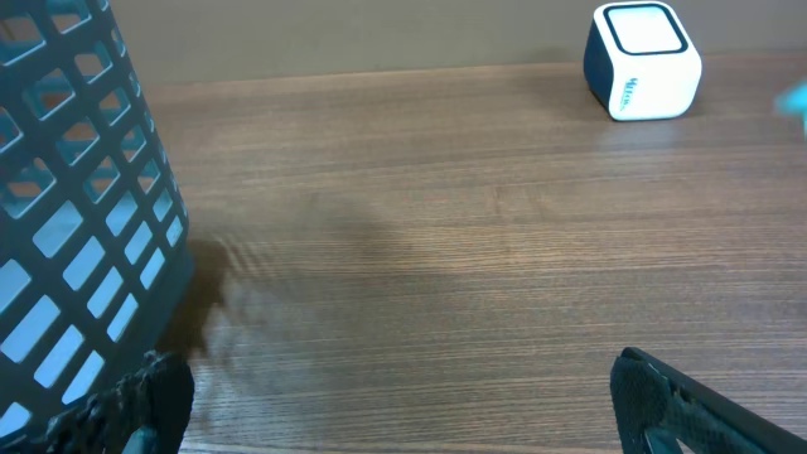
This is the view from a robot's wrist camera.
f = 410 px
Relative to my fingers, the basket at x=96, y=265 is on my left.
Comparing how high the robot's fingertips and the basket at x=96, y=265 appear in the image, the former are lower.
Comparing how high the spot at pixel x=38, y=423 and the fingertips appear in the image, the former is lower.
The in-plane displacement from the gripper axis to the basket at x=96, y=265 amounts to 15.6 cm left and 3.5 cm down.
